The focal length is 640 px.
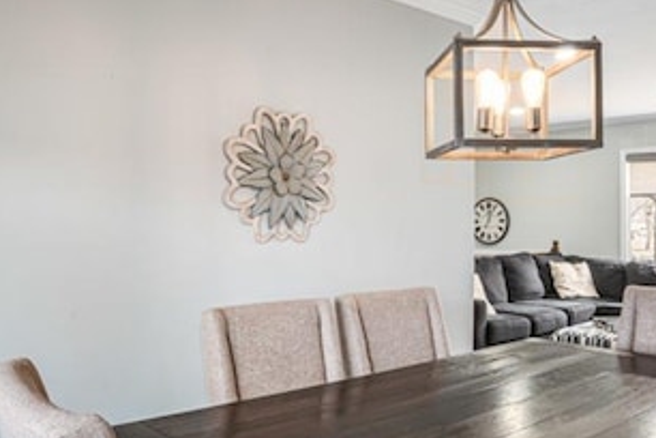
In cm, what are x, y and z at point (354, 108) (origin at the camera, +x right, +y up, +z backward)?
(13, 53, -311)

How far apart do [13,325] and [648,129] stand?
696 cm

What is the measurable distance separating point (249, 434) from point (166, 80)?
1503mm

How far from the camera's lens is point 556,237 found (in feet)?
25.9

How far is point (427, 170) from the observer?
11.3 ft

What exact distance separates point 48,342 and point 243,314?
74 centimetres

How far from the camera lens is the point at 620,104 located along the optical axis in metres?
6.39

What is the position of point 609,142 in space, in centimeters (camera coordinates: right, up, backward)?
(330, 88, -742)

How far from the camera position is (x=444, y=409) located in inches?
66.9

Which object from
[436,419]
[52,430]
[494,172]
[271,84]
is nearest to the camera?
[52,430]

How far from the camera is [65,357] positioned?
223 centimetres

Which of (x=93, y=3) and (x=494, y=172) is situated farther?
(x=494, y=172)

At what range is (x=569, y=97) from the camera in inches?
241

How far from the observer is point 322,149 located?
9.73 ft

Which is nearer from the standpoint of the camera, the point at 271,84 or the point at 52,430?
the point at 52,430

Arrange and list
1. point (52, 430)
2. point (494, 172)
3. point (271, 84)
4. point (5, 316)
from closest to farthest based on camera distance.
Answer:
point (52, 430) → point (5, 316) → point (271, 84) → point (494, 172)

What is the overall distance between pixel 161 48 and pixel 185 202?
1.96ft

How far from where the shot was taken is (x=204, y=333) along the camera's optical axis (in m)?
1.88

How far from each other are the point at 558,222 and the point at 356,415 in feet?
22.4

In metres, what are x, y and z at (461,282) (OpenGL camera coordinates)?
(0.76, -0.36, -3.61)

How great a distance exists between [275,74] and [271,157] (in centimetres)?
37

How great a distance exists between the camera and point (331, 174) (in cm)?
301

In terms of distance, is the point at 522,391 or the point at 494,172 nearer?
the point at 522,391
